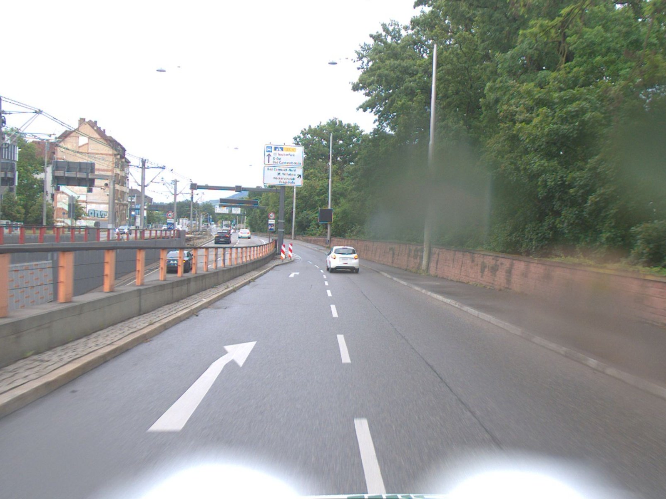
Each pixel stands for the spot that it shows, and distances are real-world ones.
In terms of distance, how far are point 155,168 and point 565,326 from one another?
198 ft

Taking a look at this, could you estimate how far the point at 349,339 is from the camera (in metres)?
11.3

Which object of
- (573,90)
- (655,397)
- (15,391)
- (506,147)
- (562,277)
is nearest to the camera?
(15,391)

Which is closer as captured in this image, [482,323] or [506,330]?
[506,330]

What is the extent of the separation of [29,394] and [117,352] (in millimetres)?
2713

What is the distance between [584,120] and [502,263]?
608 cm

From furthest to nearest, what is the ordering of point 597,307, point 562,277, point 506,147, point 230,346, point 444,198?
point 444,198, point 506,147, point 562,277, point 597,307, point 230,346

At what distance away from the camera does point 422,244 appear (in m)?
37.8

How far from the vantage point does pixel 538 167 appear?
1938 cm

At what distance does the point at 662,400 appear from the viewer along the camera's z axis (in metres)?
6.77

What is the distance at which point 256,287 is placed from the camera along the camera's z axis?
2403cm

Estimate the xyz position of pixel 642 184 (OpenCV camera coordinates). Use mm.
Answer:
(8032, -1625, 17102)

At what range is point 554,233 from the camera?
21962 mm

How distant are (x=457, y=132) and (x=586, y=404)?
118 feet

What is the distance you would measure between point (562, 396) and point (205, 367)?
420 centimetres

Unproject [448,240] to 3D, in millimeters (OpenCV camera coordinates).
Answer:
(6080, -482, 35206)

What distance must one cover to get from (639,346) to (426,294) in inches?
481

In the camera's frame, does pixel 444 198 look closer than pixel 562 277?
No

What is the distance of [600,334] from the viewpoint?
11.0 meters

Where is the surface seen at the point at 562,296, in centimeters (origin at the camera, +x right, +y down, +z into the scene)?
(616, 120, 1778)

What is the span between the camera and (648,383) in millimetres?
7351

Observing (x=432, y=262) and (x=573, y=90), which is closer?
(x=573, y=90)

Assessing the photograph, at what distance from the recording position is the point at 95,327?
1023 cm
